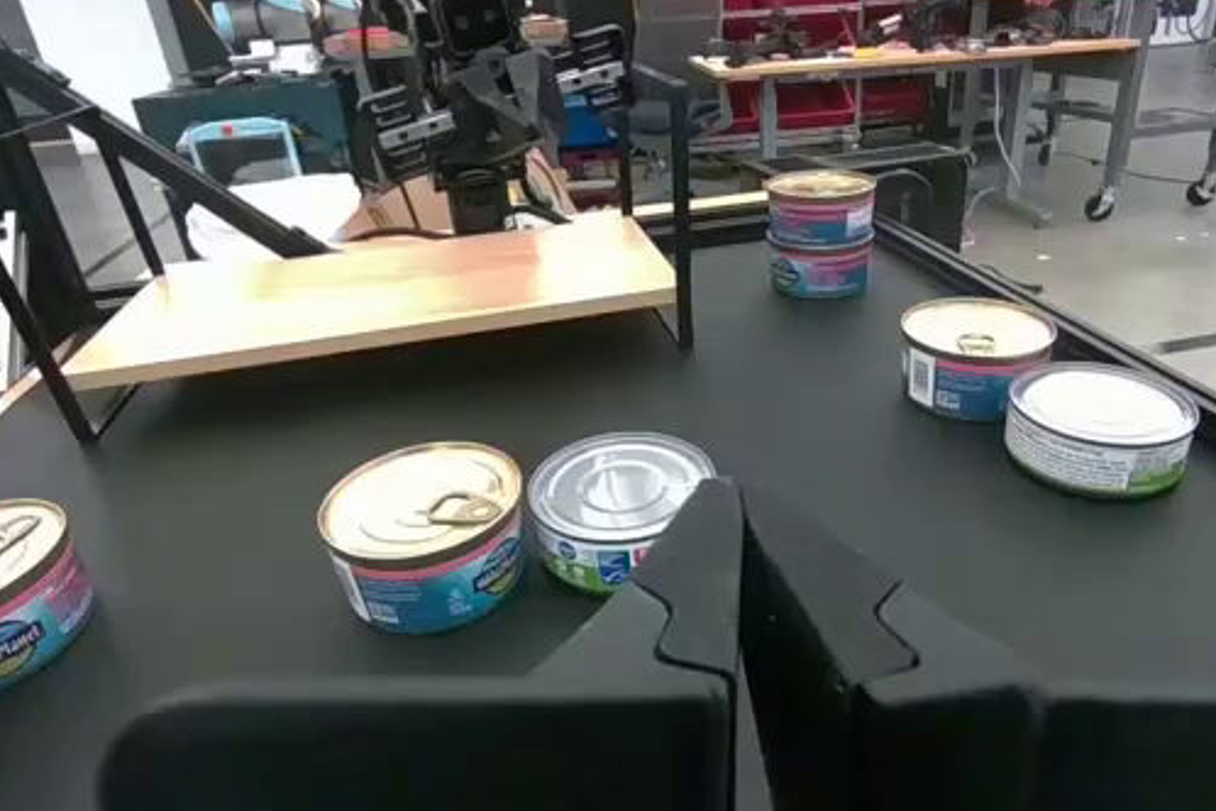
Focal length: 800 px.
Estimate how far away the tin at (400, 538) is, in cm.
31.5
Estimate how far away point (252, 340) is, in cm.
50.1
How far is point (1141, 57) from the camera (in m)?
3.288
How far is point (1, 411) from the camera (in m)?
0.546
